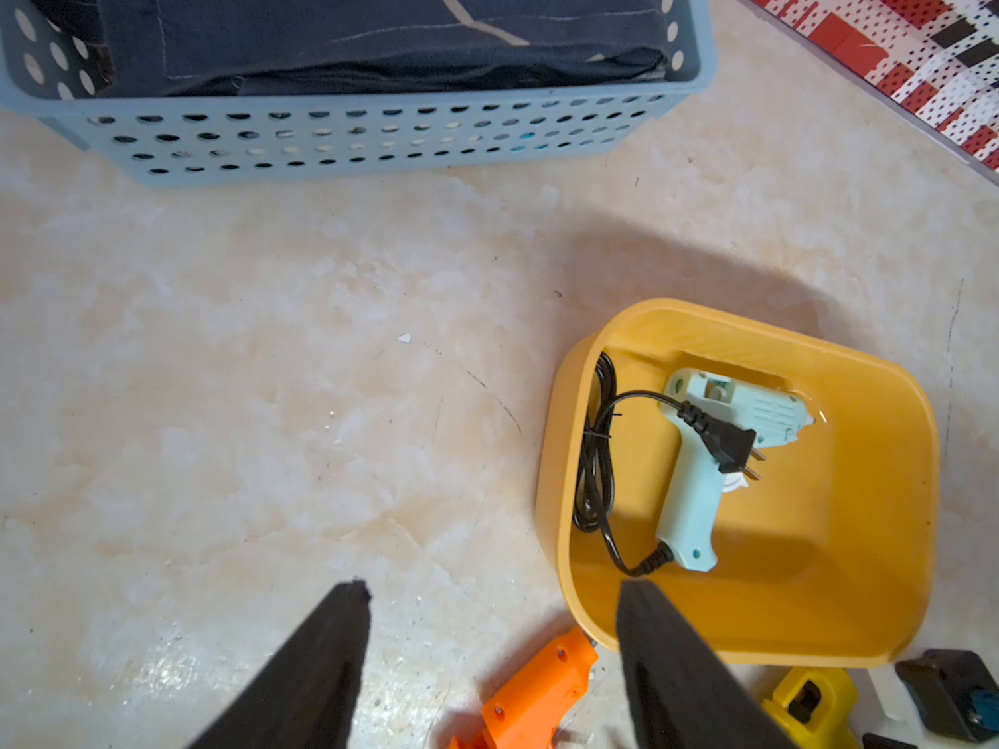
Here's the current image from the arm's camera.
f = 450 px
### Gripper-to-orange glue gun at [531, 704] alignment offset, please. Measure in cm. Roughly is fine.
right 2 cm; down 18 cm

### how far is the pale-blue glue gun at [757, 408] off the gripper centerline, left or right (cm)? Roughly is fine.
right 17 cm

### For this image, determine the depth of the orange glue gun at [531, 704]. Measure in cm. Roughly is fine.
24 cm

